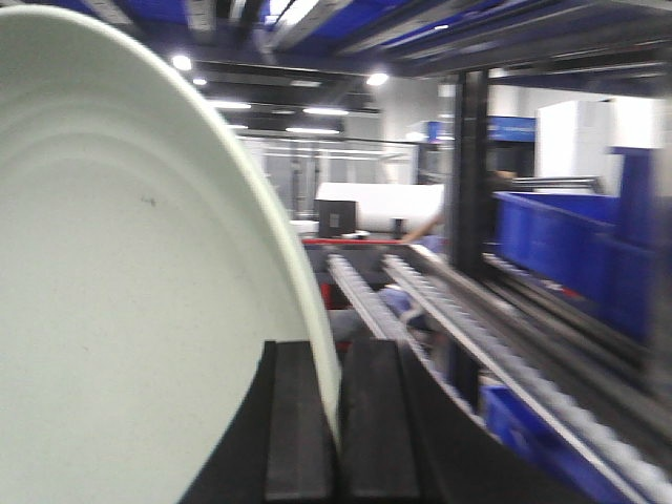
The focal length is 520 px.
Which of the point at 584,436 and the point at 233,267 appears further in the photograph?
the point at 584,436

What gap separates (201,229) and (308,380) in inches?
3.01

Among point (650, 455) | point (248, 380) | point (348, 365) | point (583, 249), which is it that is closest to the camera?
point (348, 365)

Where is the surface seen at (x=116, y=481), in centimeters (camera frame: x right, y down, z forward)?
(-7.0, 7.8, 16.7)

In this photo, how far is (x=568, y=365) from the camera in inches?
30.34

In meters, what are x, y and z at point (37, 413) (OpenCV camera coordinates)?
(-0.100, 0.060, 0.176)

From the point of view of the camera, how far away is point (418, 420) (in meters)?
0.08

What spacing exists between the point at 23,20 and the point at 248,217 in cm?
7.8

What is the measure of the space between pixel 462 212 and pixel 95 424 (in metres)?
1.07

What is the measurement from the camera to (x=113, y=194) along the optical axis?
167 mm

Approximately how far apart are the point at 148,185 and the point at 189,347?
5.1cm

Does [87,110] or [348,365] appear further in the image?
[87,110]

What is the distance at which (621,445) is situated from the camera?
62.0cm

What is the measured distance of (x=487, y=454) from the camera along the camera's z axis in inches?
2.91

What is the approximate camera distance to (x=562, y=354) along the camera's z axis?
2.625ft

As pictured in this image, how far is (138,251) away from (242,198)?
0.06m

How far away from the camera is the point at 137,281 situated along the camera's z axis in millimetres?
168

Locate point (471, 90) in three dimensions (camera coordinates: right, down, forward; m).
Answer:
(0.291, -0.310, 1.122)

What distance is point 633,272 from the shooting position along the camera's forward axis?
841 mm

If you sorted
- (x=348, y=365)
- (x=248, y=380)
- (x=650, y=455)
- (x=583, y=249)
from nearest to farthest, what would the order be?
(x=348, y=365) < (x=248, y=380) < (x=650, y=455) < (x=583, y=249)

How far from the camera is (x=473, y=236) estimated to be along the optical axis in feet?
3.86

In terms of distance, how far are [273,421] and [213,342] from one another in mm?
78

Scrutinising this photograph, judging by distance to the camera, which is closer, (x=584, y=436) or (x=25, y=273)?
(x=25, y=273)
